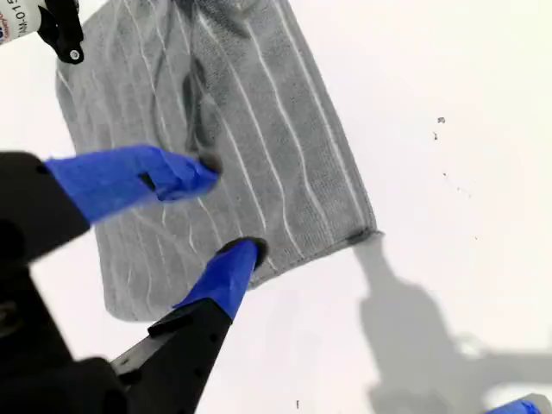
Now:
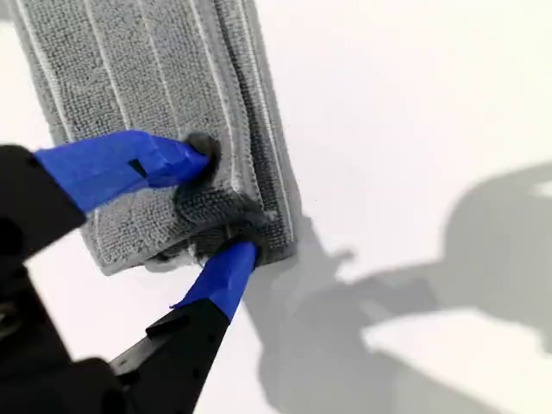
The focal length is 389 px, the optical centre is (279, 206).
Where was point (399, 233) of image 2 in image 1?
[284, 296]
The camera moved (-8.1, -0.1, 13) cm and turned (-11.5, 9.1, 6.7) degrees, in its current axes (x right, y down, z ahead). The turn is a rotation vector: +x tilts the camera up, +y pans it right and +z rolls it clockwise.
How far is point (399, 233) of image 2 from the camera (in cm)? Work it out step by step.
Same point in image 1: (284, 296)
Lens distortion: small
Corrected for the turn = (284, 296) rotated by (11.5, -9.1, -6.7) degrees = (228, 219)
Disparity in x = 228 − 399 = -171 px
Pixels from centre = 228 − 279 = -51 px
Depth = (focal length × move right − pixels from centre × move ahead) / disparity = (389 × (-8.1) − (-51) × 13) / (-171) = (-3150.9 − (-663)) / (-171) = -2487.9 / (-171) = 14.5 cm
